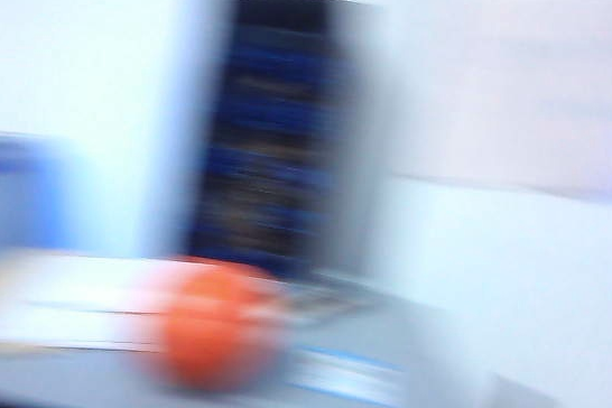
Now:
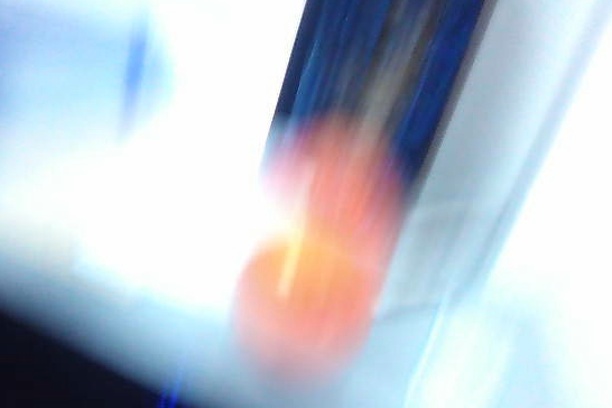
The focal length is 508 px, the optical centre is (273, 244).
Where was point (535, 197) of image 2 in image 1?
[411, 215]
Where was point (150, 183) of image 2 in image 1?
[59, 262]
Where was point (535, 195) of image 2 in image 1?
[410, 213]
